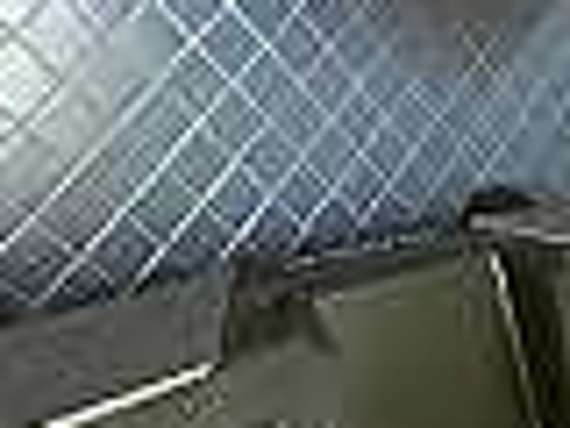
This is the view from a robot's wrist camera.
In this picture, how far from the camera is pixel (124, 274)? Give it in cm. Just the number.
58.0
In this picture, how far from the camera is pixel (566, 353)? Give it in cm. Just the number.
46.2
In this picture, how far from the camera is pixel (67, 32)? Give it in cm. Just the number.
54.5
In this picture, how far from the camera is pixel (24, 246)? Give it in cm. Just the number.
54.3
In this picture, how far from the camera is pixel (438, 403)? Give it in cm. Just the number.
44.6
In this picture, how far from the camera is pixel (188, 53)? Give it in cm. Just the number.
59.2
